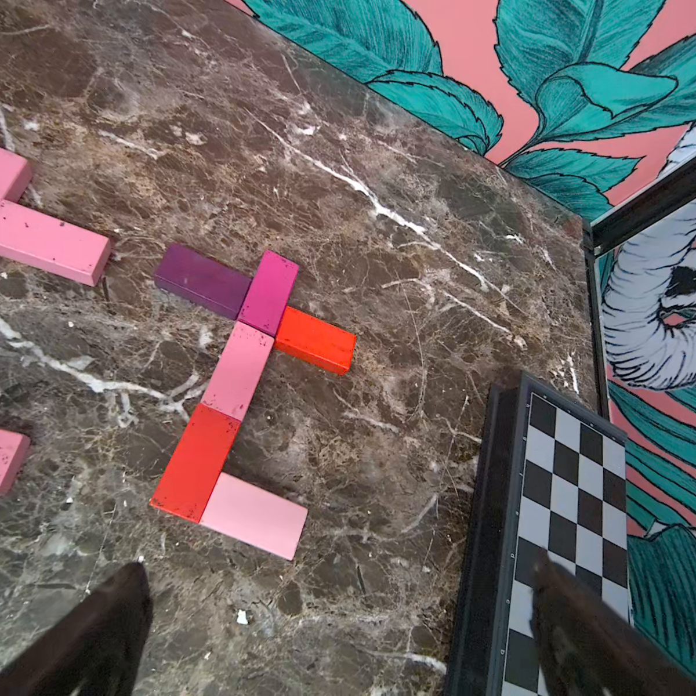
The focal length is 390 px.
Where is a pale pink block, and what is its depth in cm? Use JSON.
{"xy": [248, 513], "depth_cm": 23.9}
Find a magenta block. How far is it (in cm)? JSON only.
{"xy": [271, 286], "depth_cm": 29.3}
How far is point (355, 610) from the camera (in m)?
0.26
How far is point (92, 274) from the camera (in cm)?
24.8
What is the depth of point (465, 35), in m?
0.41
